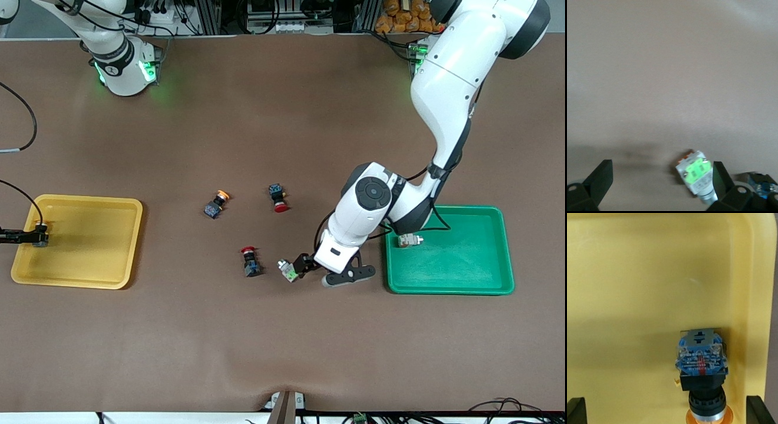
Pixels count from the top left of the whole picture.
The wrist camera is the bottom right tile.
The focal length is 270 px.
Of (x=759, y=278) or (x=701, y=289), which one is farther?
(x=701, y=289)

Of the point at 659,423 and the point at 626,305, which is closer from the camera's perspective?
the point at 626,305

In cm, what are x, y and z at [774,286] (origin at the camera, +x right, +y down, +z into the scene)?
(7.1, -2.2, 18.7)

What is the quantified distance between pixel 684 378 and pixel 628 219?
0.385 ft

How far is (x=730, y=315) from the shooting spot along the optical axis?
0.657 ft

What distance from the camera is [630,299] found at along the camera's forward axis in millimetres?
210

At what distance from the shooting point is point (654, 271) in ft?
0.645

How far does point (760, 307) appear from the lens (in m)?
0.172

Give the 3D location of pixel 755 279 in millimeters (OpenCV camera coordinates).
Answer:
(52, -24, 164)

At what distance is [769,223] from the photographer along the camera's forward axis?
0.150 m

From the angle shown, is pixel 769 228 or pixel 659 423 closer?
pixel 769 228

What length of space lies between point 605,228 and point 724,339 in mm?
121

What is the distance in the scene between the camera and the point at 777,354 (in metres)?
0.211

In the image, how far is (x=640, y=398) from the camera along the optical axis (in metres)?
0.254

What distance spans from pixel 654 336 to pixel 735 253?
3.66 inches

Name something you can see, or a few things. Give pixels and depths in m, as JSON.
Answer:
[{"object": "tray wall", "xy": [759, 273], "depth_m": 0.162}, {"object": "orange-yellow capped button", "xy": [701, 379], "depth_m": 0.194}]

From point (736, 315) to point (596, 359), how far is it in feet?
0.421

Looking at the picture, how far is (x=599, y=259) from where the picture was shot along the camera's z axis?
0.653ft
